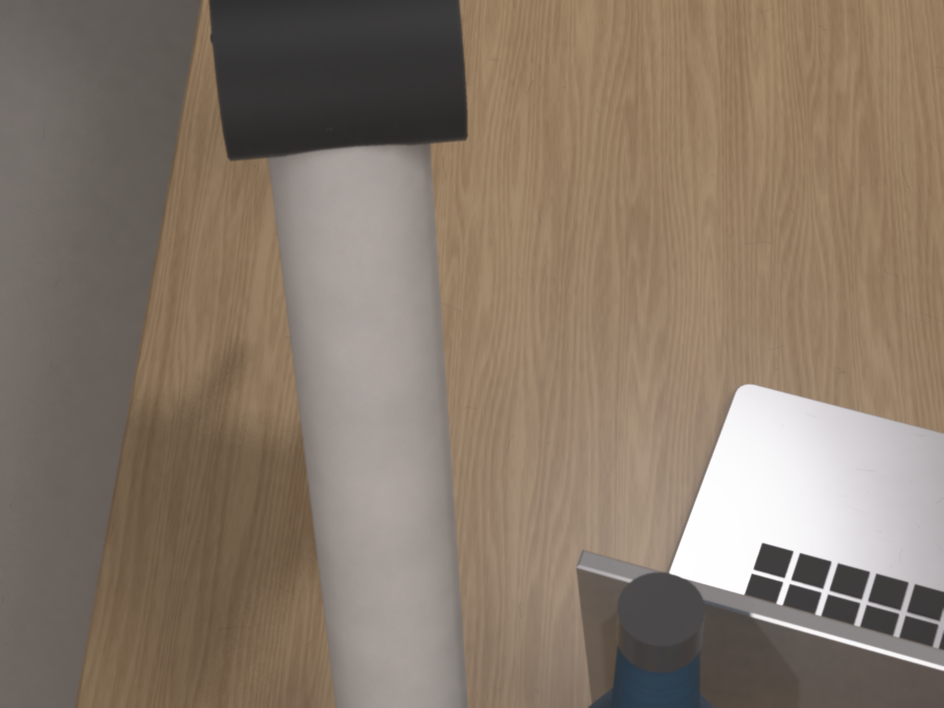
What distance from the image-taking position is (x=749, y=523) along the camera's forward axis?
1213 mm

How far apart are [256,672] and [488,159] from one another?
35.4 centimetres

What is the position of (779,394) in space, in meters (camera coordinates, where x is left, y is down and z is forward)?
(-0.158, 0.021, 1.263)

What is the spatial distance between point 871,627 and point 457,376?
259mm

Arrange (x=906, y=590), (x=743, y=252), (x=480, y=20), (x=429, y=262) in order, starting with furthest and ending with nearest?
(x=480, y=20)
(x=743, y=252)
(x=906, y=590)
(x=429, y=262)

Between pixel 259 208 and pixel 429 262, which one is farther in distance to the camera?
pixel 259 208

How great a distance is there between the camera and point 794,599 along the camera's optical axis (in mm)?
1183

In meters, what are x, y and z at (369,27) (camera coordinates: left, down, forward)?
(0.028, -0.089, 0.668)

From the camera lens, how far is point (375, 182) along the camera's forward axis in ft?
2.32

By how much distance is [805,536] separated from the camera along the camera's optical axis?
1.21 m

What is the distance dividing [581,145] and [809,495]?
27.6cm

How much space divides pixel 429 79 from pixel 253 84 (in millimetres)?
48

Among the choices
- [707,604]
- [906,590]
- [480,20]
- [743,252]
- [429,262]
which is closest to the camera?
[429,262]

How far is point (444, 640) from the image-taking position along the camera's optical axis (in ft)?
2.79

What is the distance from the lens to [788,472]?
123.2 cm

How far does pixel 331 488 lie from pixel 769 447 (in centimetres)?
48.8

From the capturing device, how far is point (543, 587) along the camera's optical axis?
120.7 cm

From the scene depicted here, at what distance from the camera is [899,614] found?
117.7cm

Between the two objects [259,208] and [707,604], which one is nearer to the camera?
[707,604]

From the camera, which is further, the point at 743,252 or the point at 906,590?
the point at 743,252

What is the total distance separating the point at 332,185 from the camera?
0.70m

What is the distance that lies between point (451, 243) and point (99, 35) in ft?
4.98

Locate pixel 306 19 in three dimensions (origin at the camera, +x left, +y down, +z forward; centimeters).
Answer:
(4.5, -9.1, 66.8)
